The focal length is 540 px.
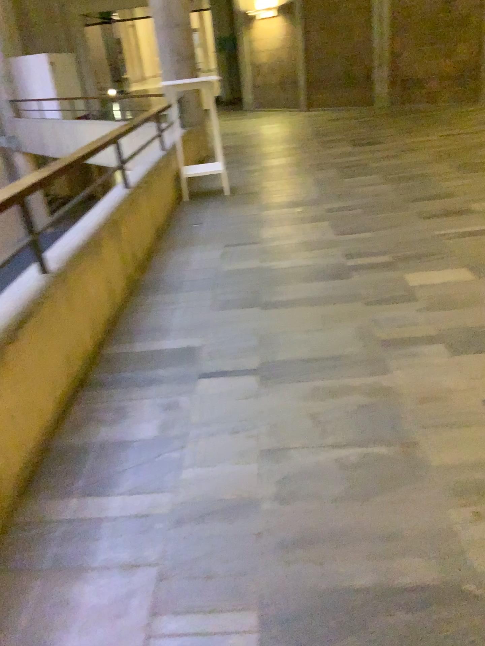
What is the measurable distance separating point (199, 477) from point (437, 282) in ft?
6.58

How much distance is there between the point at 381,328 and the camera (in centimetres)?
284

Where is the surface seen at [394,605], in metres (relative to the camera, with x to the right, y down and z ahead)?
(0.41, 0.79, 1.46)

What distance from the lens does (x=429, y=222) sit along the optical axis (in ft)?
14.2

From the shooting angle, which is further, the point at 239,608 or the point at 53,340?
the point at 53,340

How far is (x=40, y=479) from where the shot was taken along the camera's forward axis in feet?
6.78

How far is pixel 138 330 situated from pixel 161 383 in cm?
62

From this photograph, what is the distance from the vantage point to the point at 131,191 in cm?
407

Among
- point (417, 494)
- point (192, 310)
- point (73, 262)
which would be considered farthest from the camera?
point (192, 310)

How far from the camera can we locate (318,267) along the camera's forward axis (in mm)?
3713

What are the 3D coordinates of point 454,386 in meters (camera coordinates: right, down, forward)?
(0.91, 0.30, 2.29)

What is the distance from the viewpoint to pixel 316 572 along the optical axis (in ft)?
5.18

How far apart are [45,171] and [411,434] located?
200 cm

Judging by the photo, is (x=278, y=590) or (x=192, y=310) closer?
(x=278, y=590)

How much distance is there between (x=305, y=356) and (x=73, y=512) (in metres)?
1.30

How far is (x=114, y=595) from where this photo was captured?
1.58 m

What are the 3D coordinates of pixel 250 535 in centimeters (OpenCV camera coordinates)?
(3, 71, 173)

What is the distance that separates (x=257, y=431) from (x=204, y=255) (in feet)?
7.38

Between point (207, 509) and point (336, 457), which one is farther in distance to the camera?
point (336, 457)

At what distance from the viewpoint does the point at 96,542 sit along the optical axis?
1.77 metres

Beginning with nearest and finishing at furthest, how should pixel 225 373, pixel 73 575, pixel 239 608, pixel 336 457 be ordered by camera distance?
pixel 239 608 < pixel 73 575 < pixel 336 457 < pixel 225 373

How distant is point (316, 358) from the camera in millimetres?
2646

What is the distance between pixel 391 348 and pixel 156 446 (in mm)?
1236
